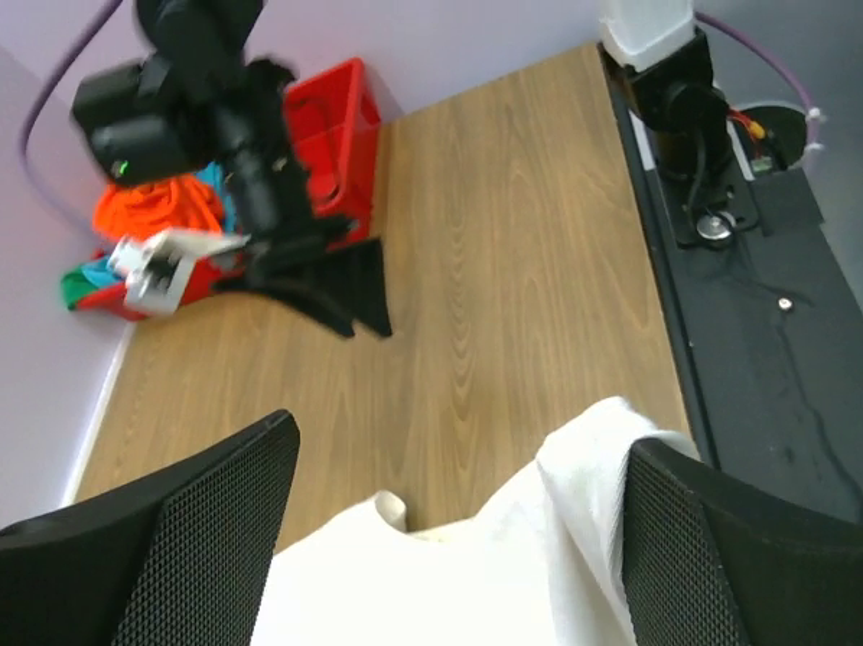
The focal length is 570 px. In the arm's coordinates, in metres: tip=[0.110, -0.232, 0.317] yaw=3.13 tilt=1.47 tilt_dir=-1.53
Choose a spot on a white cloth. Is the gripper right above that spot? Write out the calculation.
White cloth: at (361, 580)
Where the gripper would land: (644, 607)
Error right in the picture ~ -0.215 m
Error up in the picture ~ 0.032 m
Picture right, in the arm's axes = (cos(yaw), sin(yaw)) = (cos(3.13), sin(3.13)) = (-1.000, 0.012)
Picture up, in the arm's axes = (-sin(yaw), cos(yaw)) = (-0.012, -1.000)
Move = error right * picture right + error up * picture up = -0.215 * (-1.000, 0.012) + 0.032 * (-0.012, -1.000) = (0.215, -0.035) m
New position = tip + move = (0.110, -0.232) + (0.215, -0.035) = (0.325, -0.267) m
Distance to move = sqrt(0.215**2 + (-0.035)**2) = 0.218 m
Lined up (within 0.02 m)? 0.218 >= 0.02, so no
